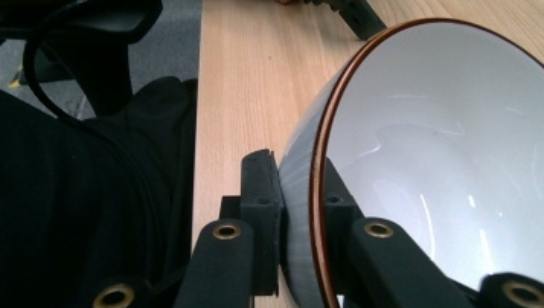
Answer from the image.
1. What's the 3D distance the spot at (433, 5) to the spot at (390, 171) (meters)? No need to be exact.
0.25
2. What distance separates the spot at (201, 44) from the camera (meters)? No need to be exact.
0.32
3. How far is the spot at (201, 44) to the spot at (322, 212) (meters)? No need to be exact.
0.29
4. please estimate depth for the spot at (433, 5)
Report lengths in meters. No need to be exact.
0.34
5. What's the depth to the spot at (390, 171) (meters)? No need to be exact.
0.17
6. I wonder if the spot at (339, 3) is further away from the camera than the spot at (322, 212).
yes
7. How far back from the lens is the spot at (258, 26) (meters)? No need to be exact.
0.33
8. How far into the scene is the spot at (31, 122), counting from the camera (meters)? No need to be exact.
0.24
